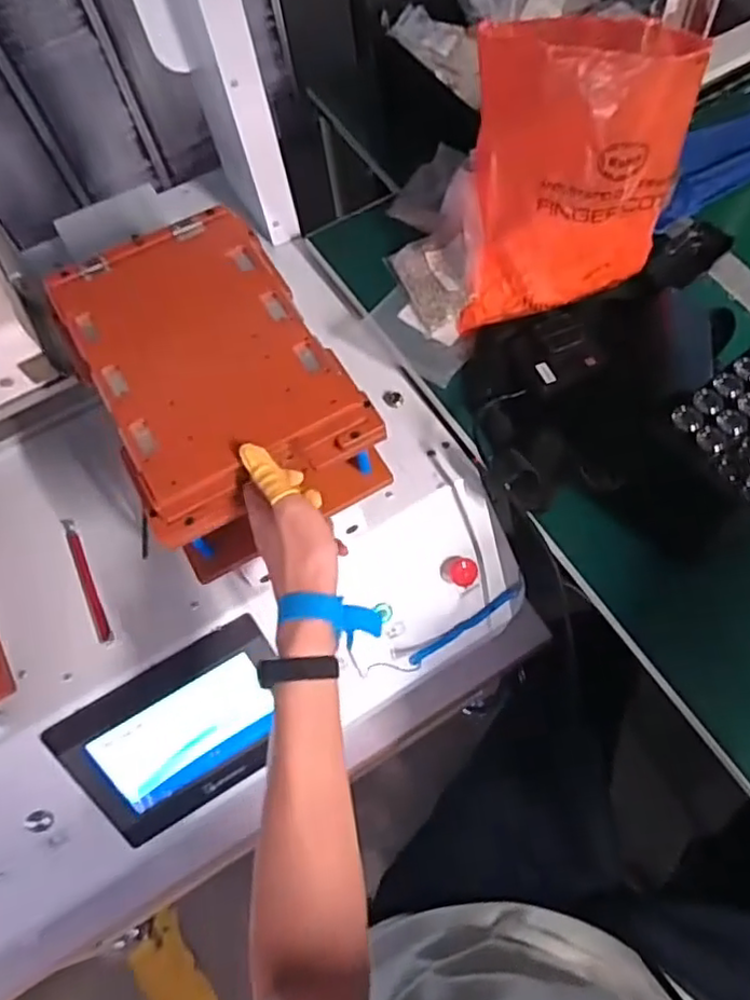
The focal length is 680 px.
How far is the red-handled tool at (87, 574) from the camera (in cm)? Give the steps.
Opposite edges: (66, 519), (107, 644)
True size across the view ≈ 12.4 cm
Size in the image = √((107 − 66)² + (644 − 519)²) = 132 px
Depth = focal length × true size ÷ size in the image = 680 × 12.4 ÷ 132 = 63.9 cm
